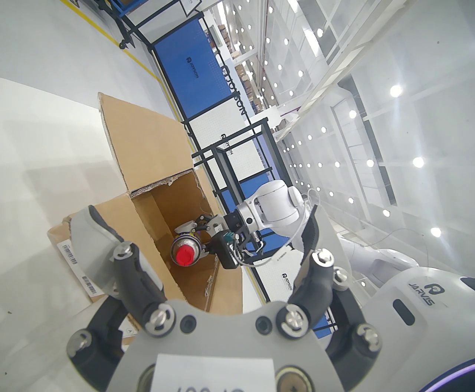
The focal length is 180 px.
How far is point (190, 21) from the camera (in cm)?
292.2
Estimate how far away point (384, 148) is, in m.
4.019
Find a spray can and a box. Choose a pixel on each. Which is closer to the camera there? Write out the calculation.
Spray can: pixel (185, 252), depth ≈ 35.2 cm
Box: pixel (167, 193), depth ≈ 53.3 cm
Depths: 35.2 < 53.3
Closer to the camera: spray can
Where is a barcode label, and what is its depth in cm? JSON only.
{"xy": [65, 247], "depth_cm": 25.0}
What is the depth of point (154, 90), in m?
2.721
